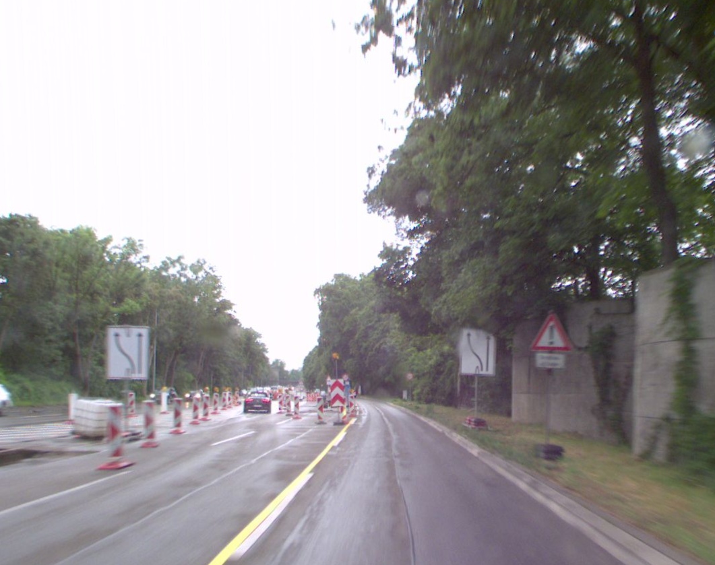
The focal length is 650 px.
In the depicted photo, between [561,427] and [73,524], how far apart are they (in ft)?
57.7

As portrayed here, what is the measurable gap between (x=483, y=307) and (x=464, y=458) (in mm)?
9034

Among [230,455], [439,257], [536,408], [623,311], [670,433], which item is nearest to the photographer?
[670,433]

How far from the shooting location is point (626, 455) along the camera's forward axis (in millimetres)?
13436

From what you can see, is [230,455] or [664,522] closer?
[664,522]

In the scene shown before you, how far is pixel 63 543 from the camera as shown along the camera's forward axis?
6427mm

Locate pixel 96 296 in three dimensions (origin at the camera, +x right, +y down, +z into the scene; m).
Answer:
(-22.44, 1.48, 58.28)

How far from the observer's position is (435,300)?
3689cm

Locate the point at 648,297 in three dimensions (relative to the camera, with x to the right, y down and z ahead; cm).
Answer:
(608, 35, 1339)

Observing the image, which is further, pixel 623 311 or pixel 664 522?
pixel 623 311

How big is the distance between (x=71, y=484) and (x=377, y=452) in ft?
23.5

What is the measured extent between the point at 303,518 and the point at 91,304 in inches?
2153

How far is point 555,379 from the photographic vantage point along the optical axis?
2224 cm

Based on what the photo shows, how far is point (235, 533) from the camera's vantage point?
676cm

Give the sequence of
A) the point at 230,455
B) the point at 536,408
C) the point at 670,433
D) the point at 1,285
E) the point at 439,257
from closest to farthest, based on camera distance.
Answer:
the point at 670,433, the point at 230,455, the point at 536,408, the point at 439,257, the point at 1,285

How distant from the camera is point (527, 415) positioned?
1011 inches

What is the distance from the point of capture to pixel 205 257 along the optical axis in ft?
269

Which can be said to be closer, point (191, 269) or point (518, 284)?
point (518, 284)

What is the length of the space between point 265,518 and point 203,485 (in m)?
2.93

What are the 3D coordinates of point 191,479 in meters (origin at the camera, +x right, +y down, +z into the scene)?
(-2.89, 3.41, 11.21)

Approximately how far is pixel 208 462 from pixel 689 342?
9.95 metres

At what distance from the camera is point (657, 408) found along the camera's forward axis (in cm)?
1260

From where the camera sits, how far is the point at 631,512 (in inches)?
253
